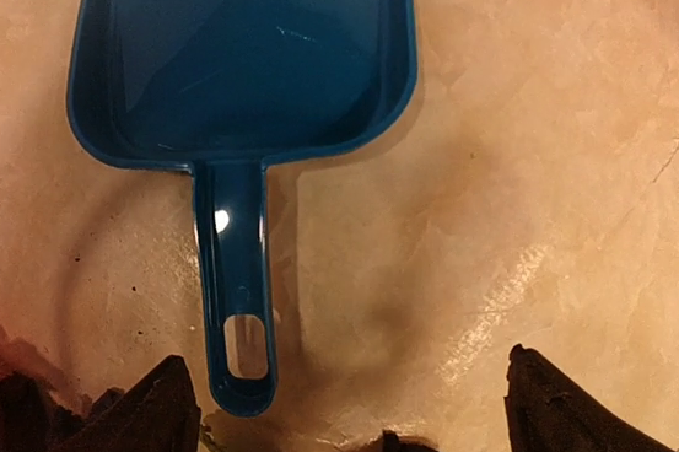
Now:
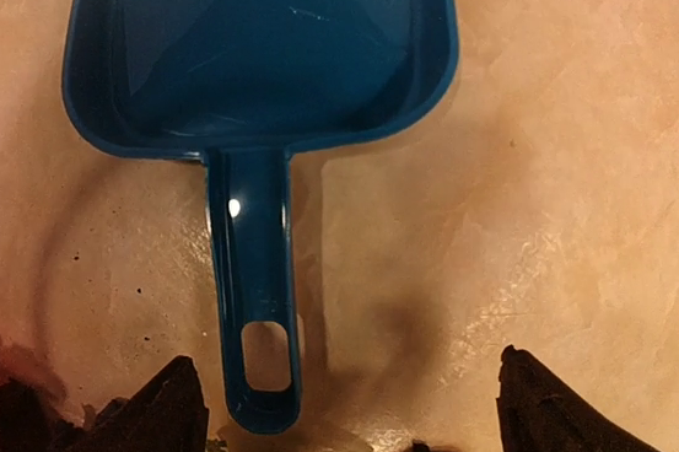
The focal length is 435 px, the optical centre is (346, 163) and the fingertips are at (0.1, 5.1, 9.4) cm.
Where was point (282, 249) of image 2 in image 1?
[259, 250]
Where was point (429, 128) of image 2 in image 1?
[394, 142]
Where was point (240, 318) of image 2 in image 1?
[222, 312]
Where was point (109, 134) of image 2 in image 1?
[108, 147]
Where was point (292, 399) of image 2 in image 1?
[269, 385]
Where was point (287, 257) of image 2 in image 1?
[264, 257]
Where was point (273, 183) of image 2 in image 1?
[251, 192]
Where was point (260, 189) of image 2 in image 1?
[241, 198]
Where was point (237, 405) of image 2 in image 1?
[218, 387]
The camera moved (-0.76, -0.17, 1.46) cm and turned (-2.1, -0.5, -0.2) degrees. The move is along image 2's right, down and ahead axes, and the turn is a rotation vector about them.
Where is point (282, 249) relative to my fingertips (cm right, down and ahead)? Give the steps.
Same point in image 1: (259, 250)
Lens distortion: small
Corrected for the turn = (259, 250) rotated by (2.1, 0.5, 0.2) degrees = (263, 233)
Shift in x = 263 - 282 = -19 px
Pixels from centre = 263 - 346 = -83 px
Depth = (focal length × move right - pixels from centre × move ahead) / shift = (435 × (-0.76) - (-83) × 1.46) / (-19) = (-330.6 - (-121.18)) / (-19) = -209.42 / (-19) = 11.0 cm
Right of the camera = (x - centre x) × depth / focal length = (282 - 346) × 11.0 / 435 = -1.6 cm
Down from the camera = (y - centre y) × depth / focal length = (249 - 163) × 11.0 / 435 = 2.2 cm
Offset = (right, down, depth) - fingertips = (-1.6, 2.2, 11.0) - (0.1, 5.1, 9.4) = (-1.7, -2.9, 1.6) cm
Between the fingers? no
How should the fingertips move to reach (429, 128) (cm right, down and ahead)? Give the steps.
Same point in image 1: (394, 142)
Lens distortion: small
Corrected for the turn = (394, 142) rotated by (2.1, 0.5, 0.2) degrees = (398, 126)
Shift in x = 398 - 429 = -31 px
Pixels from centre = 398 - 346 = 52 px
Depth = (focal length × move right - pixels from centre × move ahead) / shift = (435 × (-0.76) - 52 × 1.46) / (-31) = (-330.6 - 75.92) / (-31) = -406.52 / (-31) = 13.1 cm
Right of the camera = (x - centre x) × depth / focal length = (429 - 346) × 13.1 / 435 = 2.5 cm
Down from the camera = (y - centre y) × depth / focal length = (128 - 163) × 13.1 / 435 = -1.1 cm
Offset = (right, down, depth) - fingertips = (2.5, -1.1, 13.1) - (0.1, 5.1, 9.4) = (2.4, -6.2, 3.7) cm
Between the fingers? no
